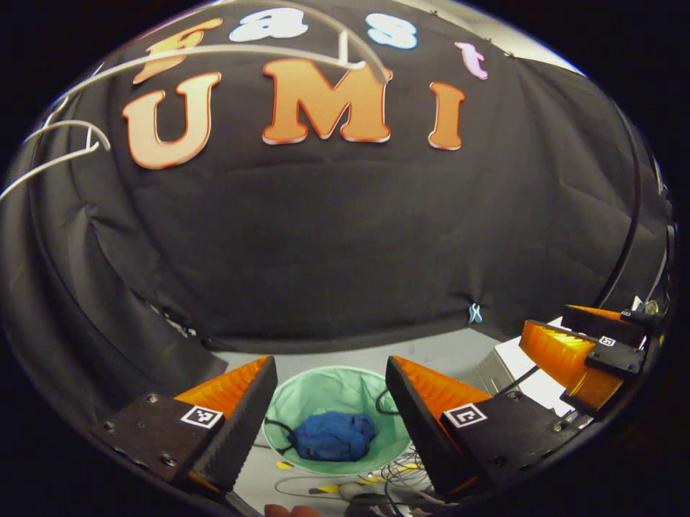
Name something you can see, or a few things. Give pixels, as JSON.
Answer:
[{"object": "pale green laundry hamper", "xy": [305, 392]}, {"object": "blue garment", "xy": [331, 436]}]

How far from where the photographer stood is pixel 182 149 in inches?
13.31

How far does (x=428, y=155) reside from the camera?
0.431 metres

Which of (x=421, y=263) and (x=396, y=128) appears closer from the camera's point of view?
(x=396, y=128)

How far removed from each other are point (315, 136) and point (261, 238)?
0.265m

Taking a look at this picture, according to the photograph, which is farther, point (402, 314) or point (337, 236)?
point (402, 314)

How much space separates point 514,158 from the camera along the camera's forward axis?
1.525ft

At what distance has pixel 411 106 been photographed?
36.6 centimetres

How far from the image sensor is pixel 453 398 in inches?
3.26

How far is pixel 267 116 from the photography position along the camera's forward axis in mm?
346

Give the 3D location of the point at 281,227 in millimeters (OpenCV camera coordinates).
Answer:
(-132, -73, 461)

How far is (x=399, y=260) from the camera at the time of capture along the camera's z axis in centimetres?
54.4

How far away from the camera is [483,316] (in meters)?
0.702

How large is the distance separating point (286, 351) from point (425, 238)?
1.709 feet

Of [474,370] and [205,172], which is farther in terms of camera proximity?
[474,370]

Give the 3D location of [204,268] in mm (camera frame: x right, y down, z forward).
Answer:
(-335, 25, 476)

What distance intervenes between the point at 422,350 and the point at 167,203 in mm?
827

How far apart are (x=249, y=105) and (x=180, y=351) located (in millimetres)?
699
